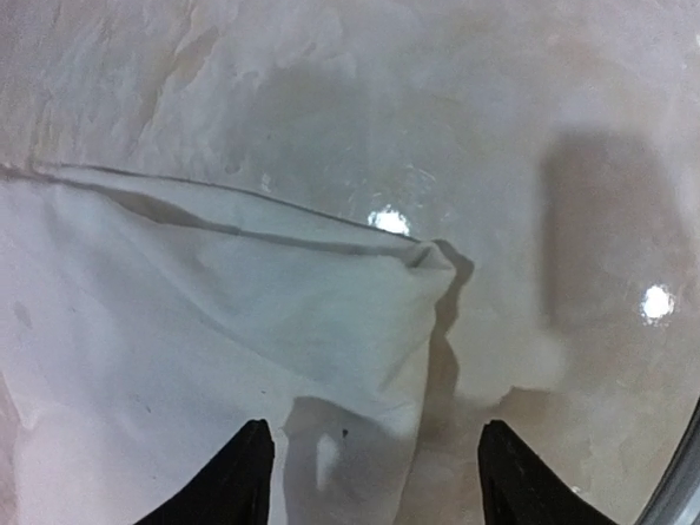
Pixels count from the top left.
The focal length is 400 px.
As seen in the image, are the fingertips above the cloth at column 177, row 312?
No.
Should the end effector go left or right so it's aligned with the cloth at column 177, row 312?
That's left.
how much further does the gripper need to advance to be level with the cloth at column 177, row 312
Around 1.9 in forward.
